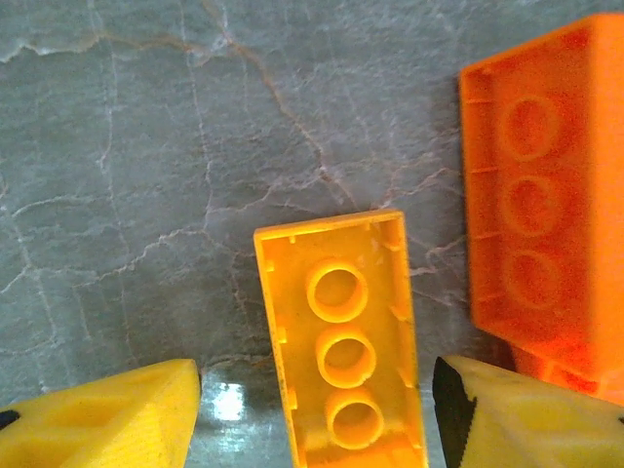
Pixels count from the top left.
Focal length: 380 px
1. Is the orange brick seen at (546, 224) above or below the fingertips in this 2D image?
above
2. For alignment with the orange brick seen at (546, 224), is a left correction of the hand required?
no
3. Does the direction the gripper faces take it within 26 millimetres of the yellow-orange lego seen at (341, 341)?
yes
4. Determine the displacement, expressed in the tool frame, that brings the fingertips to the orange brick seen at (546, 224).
right 51 millimetres / up 38 millimetres / forward 7 millimetres
